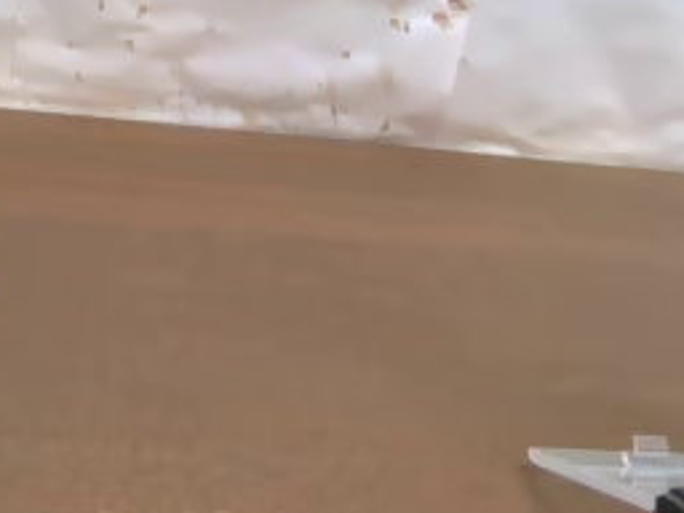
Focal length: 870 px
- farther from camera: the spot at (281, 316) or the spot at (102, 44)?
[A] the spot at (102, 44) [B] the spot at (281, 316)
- [A] the spot at (102, 44)
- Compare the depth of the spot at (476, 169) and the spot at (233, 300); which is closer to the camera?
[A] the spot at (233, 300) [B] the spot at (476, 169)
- [A] the spot at (233, 300)
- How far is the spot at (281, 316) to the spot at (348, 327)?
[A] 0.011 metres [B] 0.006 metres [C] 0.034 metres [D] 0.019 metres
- [C] 0.034 metres
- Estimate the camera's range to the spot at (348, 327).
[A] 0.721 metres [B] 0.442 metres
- [B] 0.442 metres
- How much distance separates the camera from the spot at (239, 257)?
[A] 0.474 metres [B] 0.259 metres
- [A] 0.474 metres
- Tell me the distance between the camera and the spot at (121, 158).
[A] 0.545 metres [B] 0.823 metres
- [A] 0.545 metres
